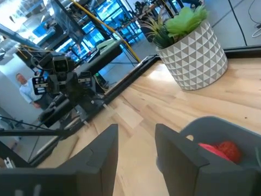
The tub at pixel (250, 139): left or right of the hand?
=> right
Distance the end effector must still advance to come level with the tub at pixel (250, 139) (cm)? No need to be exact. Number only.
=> 7
